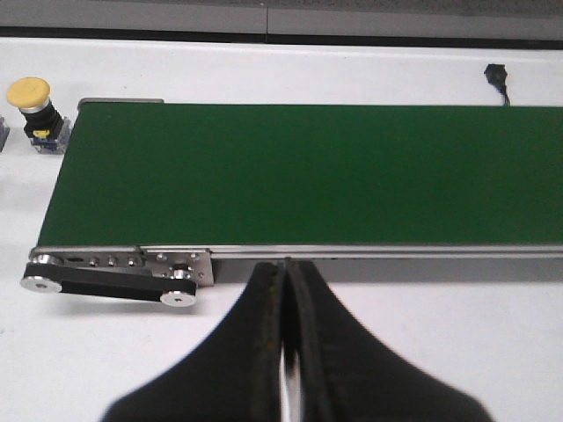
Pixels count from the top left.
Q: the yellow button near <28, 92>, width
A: ~0.038 metres.
